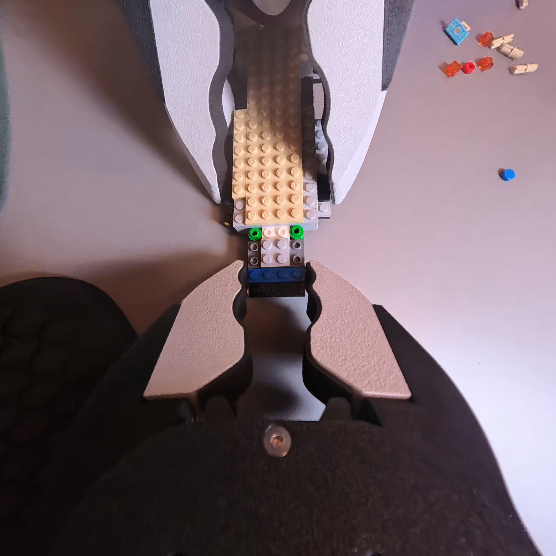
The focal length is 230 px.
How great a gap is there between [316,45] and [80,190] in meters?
0.157

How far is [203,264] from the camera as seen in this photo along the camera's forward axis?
0.486ft

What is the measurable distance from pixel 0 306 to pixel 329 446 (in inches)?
6.80

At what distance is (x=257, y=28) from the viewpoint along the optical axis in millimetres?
148

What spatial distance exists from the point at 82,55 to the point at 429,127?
0.251 metres

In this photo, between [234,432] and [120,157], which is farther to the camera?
[120,157]

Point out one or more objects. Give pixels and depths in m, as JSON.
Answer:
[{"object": "small blue round stud", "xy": [507, 174], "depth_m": 0.166}, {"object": "blue plate", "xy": [275, 275], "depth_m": 0.130}]

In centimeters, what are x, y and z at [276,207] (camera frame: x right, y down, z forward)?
(-0.1, -4.0, 13.3)

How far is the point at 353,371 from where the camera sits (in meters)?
0.068

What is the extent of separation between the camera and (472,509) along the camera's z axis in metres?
0.041

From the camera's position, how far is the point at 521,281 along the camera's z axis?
15.9 centimetres

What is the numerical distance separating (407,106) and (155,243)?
20.4 cm

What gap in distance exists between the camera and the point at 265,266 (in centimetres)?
13.0

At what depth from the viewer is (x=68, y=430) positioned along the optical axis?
0.114 meters

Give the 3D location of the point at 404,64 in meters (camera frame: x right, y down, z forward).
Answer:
(0.096, -0.162, 0.177)

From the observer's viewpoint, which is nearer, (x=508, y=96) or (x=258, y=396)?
(x=258, y=396)

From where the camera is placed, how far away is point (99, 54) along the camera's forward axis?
16.3 cm

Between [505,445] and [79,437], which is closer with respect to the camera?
[79,437]
